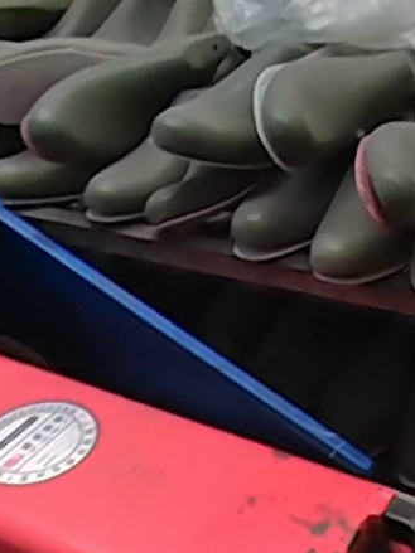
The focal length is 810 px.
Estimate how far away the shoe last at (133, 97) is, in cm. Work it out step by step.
Endpoints: (31, 150), (228, 41)
Actual size ≈ 24.6 cm
Size in the image = √((228 - 31)² + (150 - 41)²) = 225 px
Depth = focal length · actual size / size in the image = 810 · 24.6 / 225 = 88.6 cm
